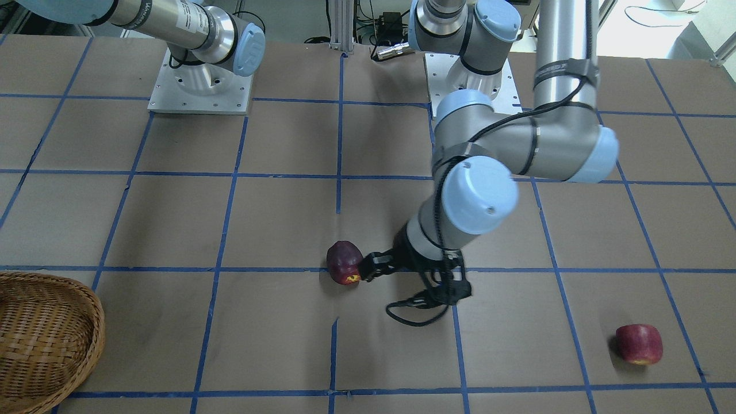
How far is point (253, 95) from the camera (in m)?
1.090
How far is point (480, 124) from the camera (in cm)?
48.5
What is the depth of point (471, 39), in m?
0.950
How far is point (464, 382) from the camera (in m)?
0.753
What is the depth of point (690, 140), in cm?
108.8
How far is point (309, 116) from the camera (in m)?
1.057
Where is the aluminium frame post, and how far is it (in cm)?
(341, 11), 108.6 cm
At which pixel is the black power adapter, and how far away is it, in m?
(390, 27), 2.232 m
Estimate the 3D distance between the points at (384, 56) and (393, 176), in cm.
40.7
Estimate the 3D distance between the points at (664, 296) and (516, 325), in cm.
34.1
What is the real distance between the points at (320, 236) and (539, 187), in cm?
54.7
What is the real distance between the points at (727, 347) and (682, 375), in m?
0.127
